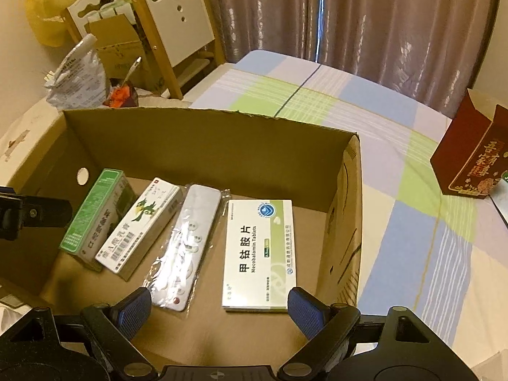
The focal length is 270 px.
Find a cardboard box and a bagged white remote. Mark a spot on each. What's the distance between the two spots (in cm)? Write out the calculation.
Cardboard box: pixel (216, 149), depth ~ 27.3 cm
Bagged white remote: pixel (170, 285), depth ~ 27.8 cm
Offset across the image ~ 14.9 cm
Depth offset = 27.8 - 27.3 = 0.5 cm
Straight-line distance = sqrt(offset across the image**2 + depth offset**2) = sqrt(14.9**2 + 0.5**2) = 14.9 cm
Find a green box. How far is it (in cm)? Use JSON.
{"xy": [111, 196], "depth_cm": 29.9}
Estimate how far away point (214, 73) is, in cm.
109.2
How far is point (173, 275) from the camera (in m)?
0.282
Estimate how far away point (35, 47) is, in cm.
95.5
